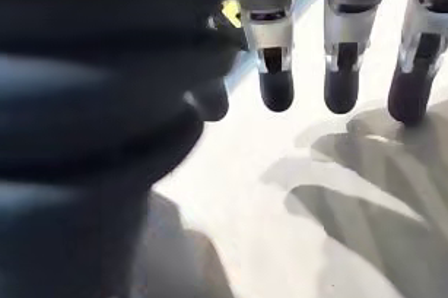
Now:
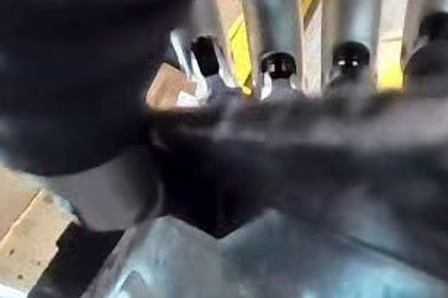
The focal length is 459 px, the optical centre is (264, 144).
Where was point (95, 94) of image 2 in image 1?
on the gripper
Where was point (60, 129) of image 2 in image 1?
on the gripper
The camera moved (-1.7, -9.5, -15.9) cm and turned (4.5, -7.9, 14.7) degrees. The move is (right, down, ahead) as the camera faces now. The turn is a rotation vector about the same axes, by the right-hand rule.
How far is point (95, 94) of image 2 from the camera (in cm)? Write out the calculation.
Match in image 1: it moves with the camera, so can't triangulate
Depth by eye ≈ 7.1 cm
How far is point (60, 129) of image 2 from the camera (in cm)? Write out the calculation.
Match in image 1: it moves with the camera, so can't triangulate
Depth by eye ≈ 7.3 cm
